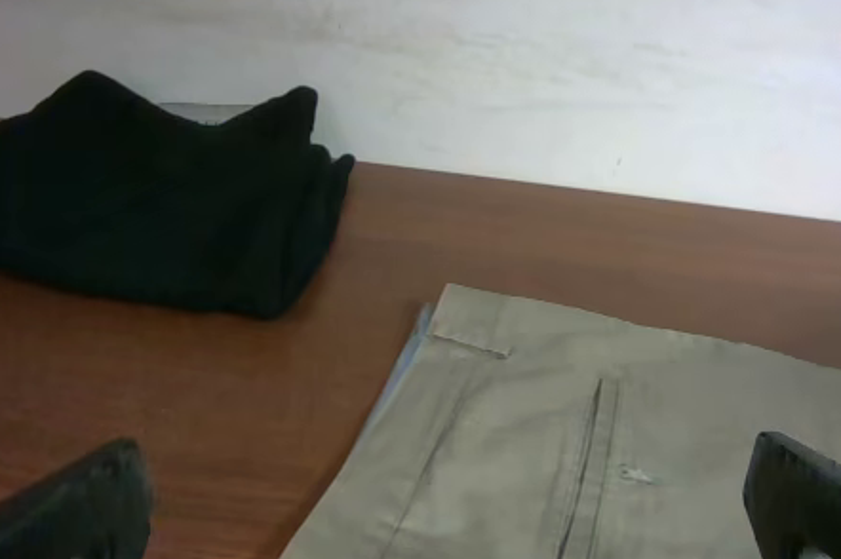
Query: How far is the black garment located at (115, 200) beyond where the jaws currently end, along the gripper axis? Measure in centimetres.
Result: 35.2 centimetres.
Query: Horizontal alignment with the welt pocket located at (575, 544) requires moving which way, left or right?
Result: Right.
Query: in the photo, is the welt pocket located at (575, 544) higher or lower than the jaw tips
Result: Lower.
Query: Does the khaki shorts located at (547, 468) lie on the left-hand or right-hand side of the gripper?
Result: Right.
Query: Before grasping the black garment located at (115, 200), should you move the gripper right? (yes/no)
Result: No.
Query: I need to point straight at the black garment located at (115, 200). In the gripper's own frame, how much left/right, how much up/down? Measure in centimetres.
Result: Left 25.0 centimetres, down 9.4 centimetres.
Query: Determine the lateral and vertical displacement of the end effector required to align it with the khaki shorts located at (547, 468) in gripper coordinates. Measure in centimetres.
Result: Right 4.8 centimetres, down 16.7 centimetres.
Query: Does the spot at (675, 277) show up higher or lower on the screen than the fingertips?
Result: Higher.
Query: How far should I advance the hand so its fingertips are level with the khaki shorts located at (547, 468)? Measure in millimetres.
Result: 164 millimetres.
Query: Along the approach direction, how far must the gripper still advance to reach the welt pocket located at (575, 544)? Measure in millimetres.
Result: 121 millimetres.
